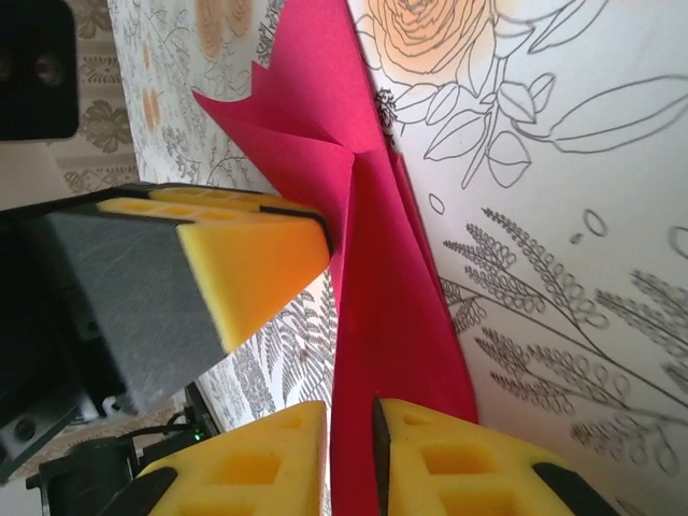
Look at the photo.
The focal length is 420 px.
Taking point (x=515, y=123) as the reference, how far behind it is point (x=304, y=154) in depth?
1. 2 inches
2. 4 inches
1. 2 inches
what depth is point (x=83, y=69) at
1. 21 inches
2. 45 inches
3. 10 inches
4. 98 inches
1. 21 inches
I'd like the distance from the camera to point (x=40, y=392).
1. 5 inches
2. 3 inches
1. 5 inches
